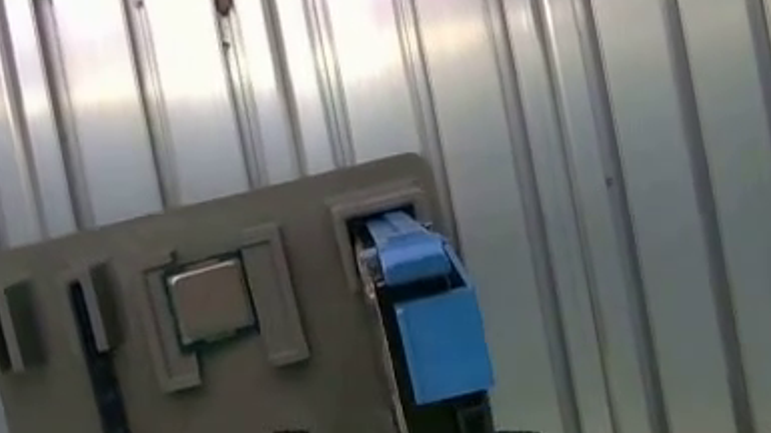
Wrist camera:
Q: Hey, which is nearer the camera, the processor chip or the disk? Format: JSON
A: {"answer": "disk"}
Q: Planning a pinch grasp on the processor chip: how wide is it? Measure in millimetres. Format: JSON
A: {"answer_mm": 33}
